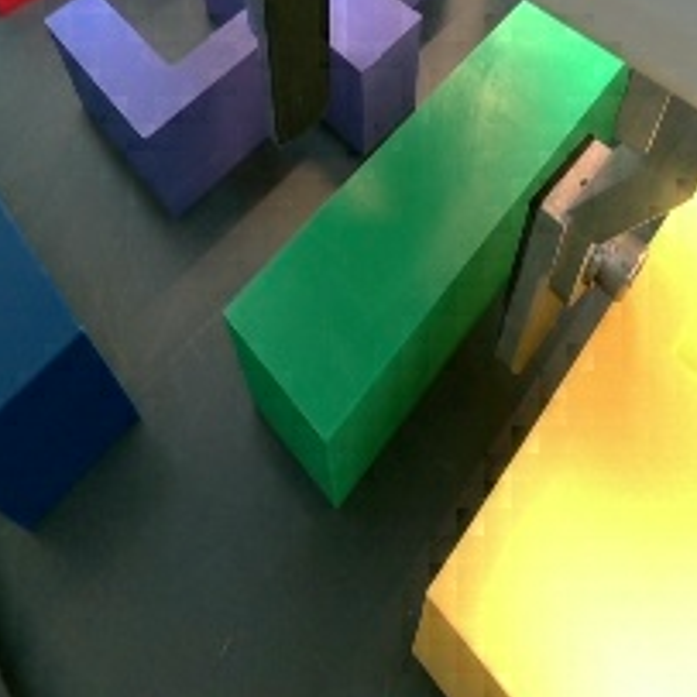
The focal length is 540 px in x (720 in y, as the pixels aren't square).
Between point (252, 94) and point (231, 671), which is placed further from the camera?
point (252, 94)

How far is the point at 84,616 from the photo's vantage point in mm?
142

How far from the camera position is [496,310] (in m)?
0.171

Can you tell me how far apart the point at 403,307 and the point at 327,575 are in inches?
2.23

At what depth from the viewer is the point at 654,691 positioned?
8.1 cm

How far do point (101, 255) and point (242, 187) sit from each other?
52 mm

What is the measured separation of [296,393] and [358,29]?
10.9cm

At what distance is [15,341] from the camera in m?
0.130

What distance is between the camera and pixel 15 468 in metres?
0.136

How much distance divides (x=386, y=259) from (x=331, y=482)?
4.4 cm

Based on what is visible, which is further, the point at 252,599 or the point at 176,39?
the point at 176,39

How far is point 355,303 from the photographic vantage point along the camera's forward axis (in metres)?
0.131

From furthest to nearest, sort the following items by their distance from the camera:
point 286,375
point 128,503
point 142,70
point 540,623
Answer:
point 142,70
point 128,503
point 286,375
point 540,623

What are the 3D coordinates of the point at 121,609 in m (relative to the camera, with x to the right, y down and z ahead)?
(-0.059, 0.051, 0.142)

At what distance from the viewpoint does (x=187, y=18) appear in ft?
0.776

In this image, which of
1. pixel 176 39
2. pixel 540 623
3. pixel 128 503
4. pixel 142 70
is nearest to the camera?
pixel 540 623

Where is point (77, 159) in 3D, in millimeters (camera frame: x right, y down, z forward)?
(-104, -54, 206)

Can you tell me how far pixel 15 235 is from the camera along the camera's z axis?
0.143 meters

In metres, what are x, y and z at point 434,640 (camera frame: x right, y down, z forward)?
(0.016, 0.042, 0.104)

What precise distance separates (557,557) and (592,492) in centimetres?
1.1

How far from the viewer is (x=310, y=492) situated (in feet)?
0.497

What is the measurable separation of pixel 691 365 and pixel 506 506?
0.044 m

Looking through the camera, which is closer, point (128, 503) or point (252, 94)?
point (128, 503)
